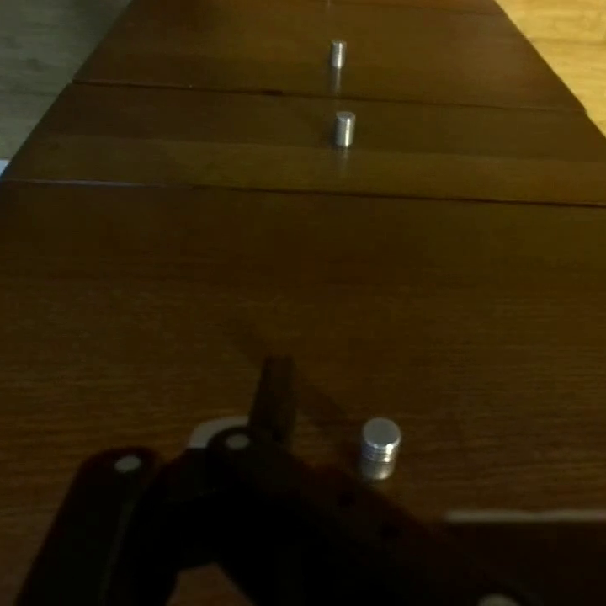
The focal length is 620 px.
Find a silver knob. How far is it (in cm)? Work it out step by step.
Location: (380, 446)
Endpoints: (377, 482), (382, 418)
Size in the image = √((382 - 377)² + (482 - 418)²) = 64 px
Physical size ≈ 2.0 cm
Distance from the camera = focal length × physical size / size in the image = 620 × 2.0 / 64 = 19.4 cm
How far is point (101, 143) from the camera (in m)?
0.341
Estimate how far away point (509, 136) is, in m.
0.394
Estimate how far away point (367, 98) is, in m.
0.423
